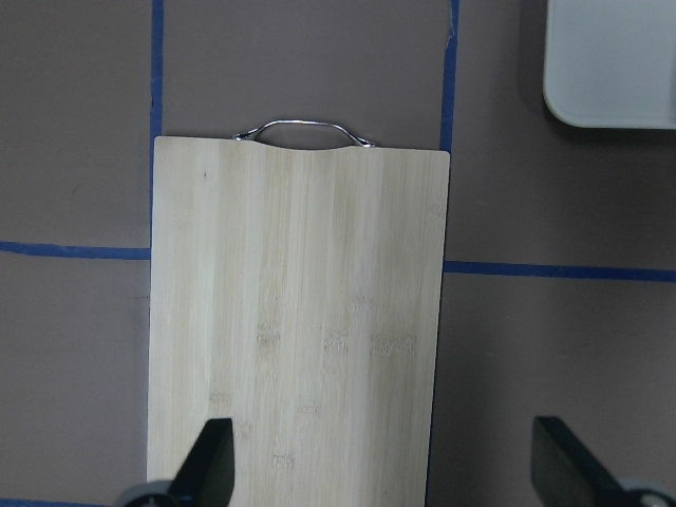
[INFO] side offset from the fingertips to the bamboo cutting board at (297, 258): Left by 0.05 meters.
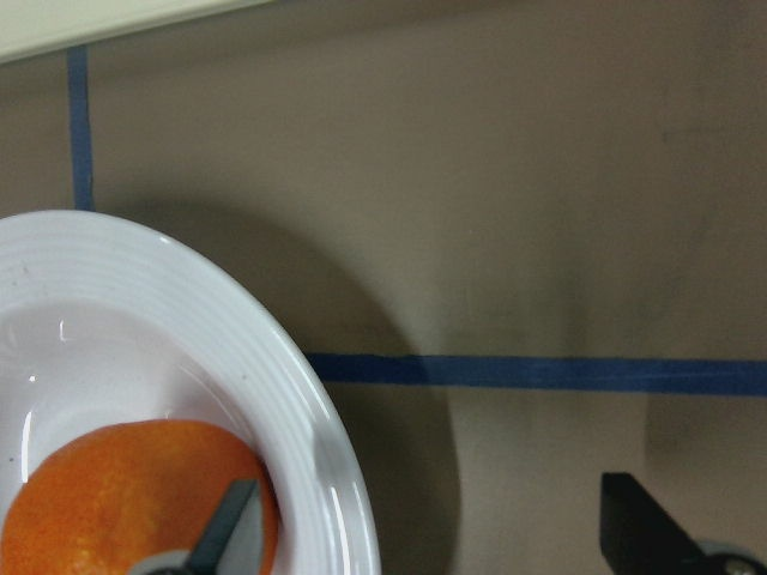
[INFO] side offset from the fingertips to the white round plate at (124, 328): Left by 0.10 meters.
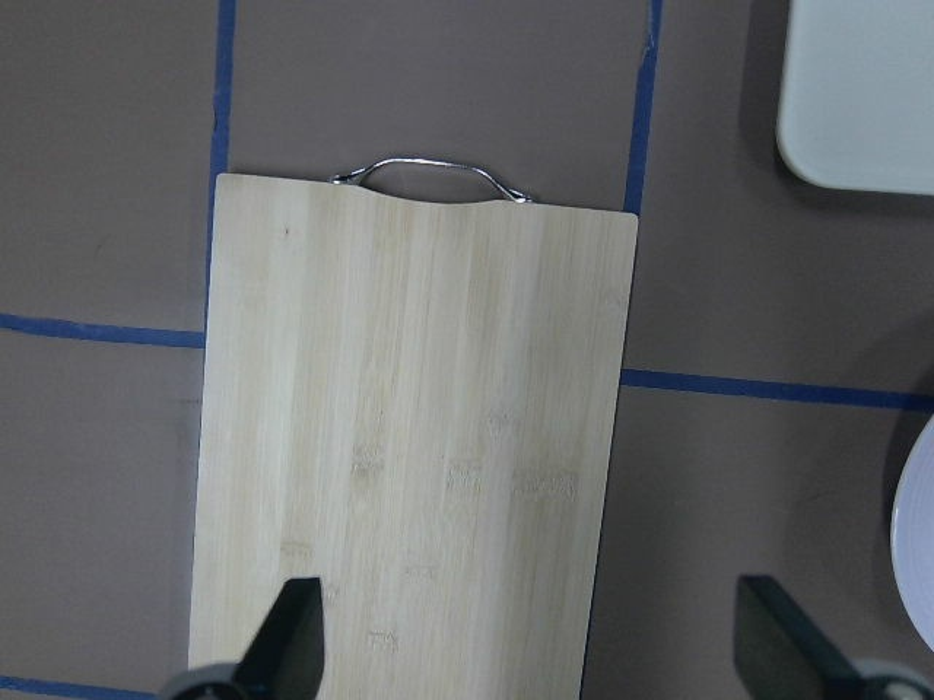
[INFO] side offset from the fingertips to the white round plate at (912, 514): Right by 0.23 meters.
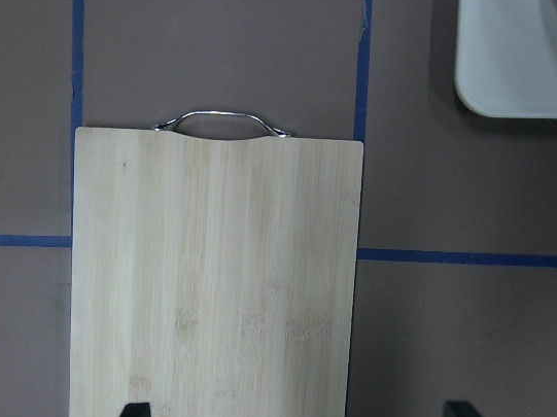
[INFO] side offset from the fingertips to the bamboo cutting board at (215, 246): Left by 0.05 meters.
